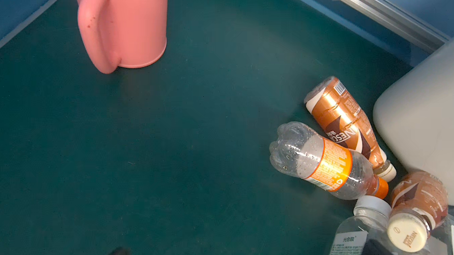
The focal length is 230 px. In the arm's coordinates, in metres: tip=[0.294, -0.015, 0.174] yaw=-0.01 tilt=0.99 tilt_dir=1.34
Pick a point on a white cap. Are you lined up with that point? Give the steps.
White cap: at (405, 231)
Spot straight below the gripper: (187, 251)
Error right in the image ~ 0.201 m
Error up in the image ~ 0.015 m
Image right, in the arm's axes = (cos(yaw), sin(yaw)) = (cos(-0.01), sin(-0.01)) = (1.000, -0.010)
Image up, in the arm's axes = (-sin(yaw), cos(yaw)) = (0.010, 1.000)
Move = error right * image right + error up * image up = 0.201 * (1.000, -0.010) + 0.015 * (0.010, 1.000) = (0.201, 0.013) m
Goal = tip + move = (0.294, -0.015) + (0.201, 0.013) = (0.495, -0.002) m
Length of the move = sqrt(0.201**2 + 0.013**2) = 0.201 m
Lined up (within 0.02 m)? 0.201 >= 0.02, so no
